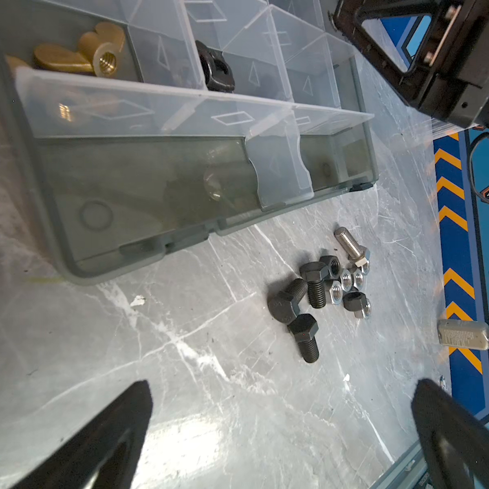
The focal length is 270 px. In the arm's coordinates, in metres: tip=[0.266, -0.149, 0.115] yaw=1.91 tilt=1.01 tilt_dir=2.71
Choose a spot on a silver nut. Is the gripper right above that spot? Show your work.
Silver nut: at (335, 291)
Going straight down, the gripper lands at: (150, 355)
Error right in the picture ≈ 0.190 m
Error up in the picture ≈ 0.036 m
Picture right, in the arm's axes = (cos(yaw), sin(yaw)) = (cos(1.91), sin(1.91)) = (-0.333, 0.943)
Picture up, in the arm's axes = (-sin(yaw), cos(yaw)) = (-0.943, -0.333)
Move = error right · picture right + error up · picture up = 0.190 · (-0.333, 0.943) + 0.036 · (-0.943, -0.333) = (-0.097, 0.167) m
Goal = tip + move = (0.266, -0.149) + (-0.097, 0.167) = (0.169, 0.018) m
Distance to move = √((-0.097)² + 0.167²) = 0.193 m
Lined up (within 0.02 m)? 0.193 ≥ 0.02, so no
